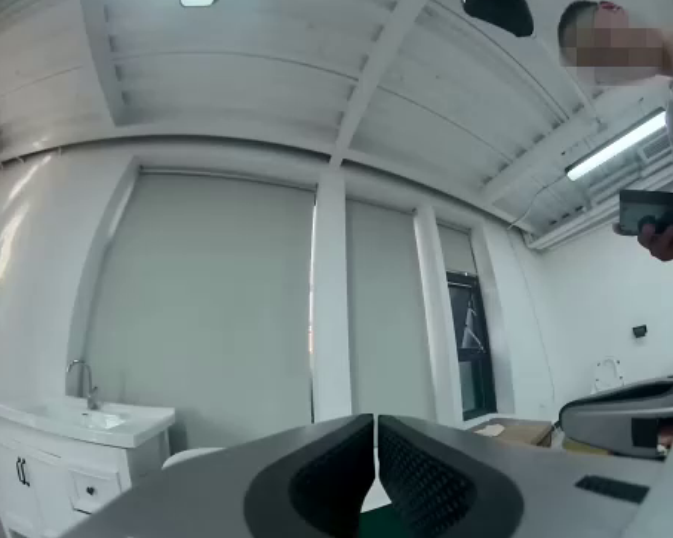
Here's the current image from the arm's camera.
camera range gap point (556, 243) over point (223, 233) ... 0.8 meters
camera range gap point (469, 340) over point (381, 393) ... 0.6 meters
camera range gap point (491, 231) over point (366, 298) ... 0.6 meters
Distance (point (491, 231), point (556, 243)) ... 1.3 meters
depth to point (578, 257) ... 2.1 meters
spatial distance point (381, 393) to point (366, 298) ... 0.7 meters
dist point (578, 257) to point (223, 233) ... 4.2 meters
